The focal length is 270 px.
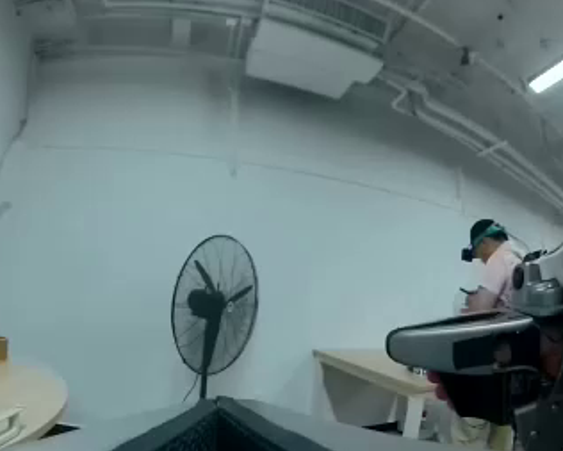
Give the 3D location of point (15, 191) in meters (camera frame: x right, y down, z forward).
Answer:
(-1.883, -0.330, 1.359)

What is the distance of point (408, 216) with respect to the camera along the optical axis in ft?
8.49

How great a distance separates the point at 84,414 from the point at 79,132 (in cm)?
210.7

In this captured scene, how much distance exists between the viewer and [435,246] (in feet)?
8.69

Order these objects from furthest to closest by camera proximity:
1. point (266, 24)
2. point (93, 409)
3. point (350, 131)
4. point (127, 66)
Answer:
point (350, 131) > point (127, 66) > point (266, 24) > point (93, 409)

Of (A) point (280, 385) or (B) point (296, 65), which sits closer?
(A) point (280, 385)

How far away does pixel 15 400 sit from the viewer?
0.37 metres

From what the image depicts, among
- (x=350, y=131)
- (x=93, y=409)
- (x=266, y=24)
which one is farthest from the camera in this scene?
(x=350, y=131)

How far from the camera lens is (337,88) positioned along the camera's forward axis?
2.35 metres

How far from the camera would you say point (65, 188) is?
152.8 cm

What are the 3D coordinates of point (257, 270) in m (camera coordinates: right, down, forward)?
(-0.164, 0.315, 1.901)

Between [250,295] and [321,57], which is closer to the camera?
[250,295]

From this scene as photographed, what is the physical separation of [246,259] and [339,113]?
5.728 ft

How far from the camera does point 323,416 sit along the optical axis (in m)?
1.81

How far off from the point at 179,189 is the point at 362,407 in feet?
7.39

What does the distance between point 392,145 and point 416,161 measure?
0.32 meters

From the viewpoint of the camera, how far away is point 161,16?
1876 mm

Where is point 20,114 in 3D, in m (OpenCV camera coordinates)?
(-1.999, -1.009, 1.480)

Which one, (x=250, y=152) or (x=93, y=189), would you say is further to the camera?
(x=250, y=152)

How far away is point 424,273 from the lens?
2.51 m

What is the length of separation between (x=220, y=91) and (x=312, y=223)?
1341mm

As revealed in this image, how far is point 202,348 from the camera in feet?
4.46

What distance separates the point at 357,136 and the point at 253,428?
2.76m
